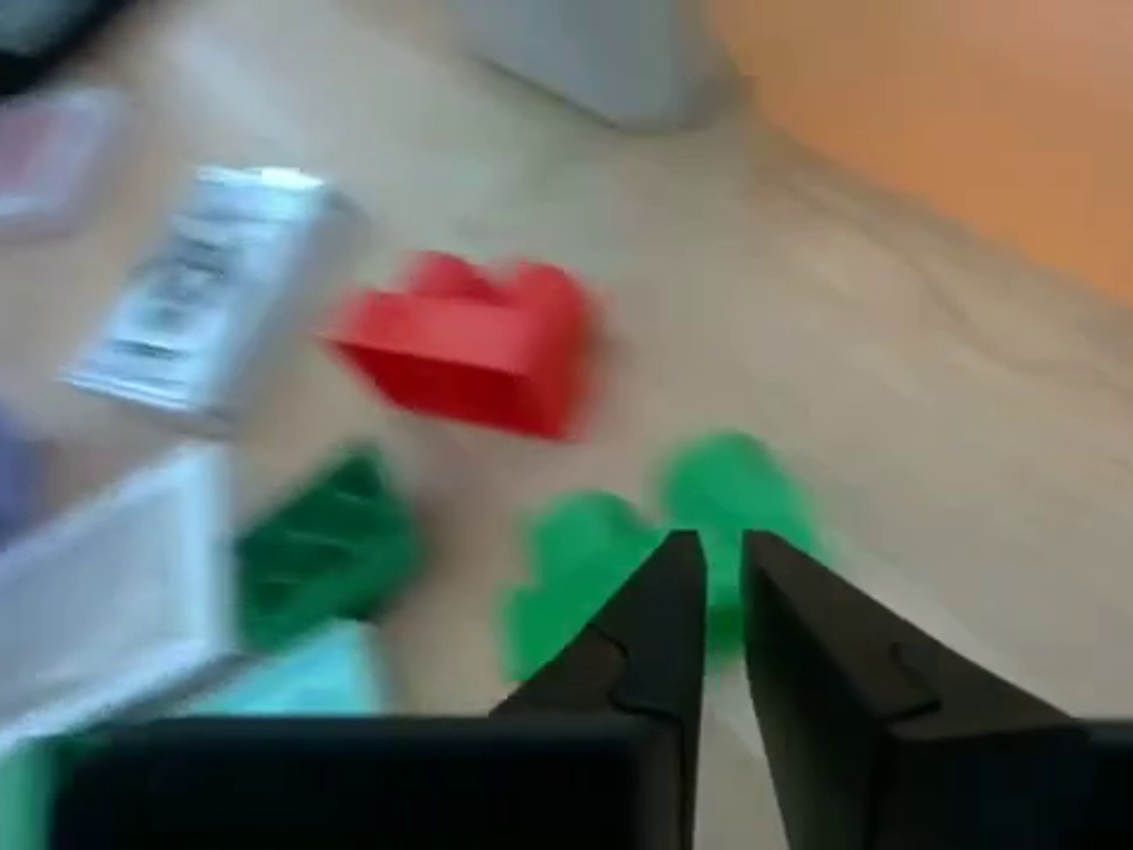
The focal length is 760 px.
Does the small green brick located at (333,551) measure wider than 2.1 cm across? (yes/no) Yes
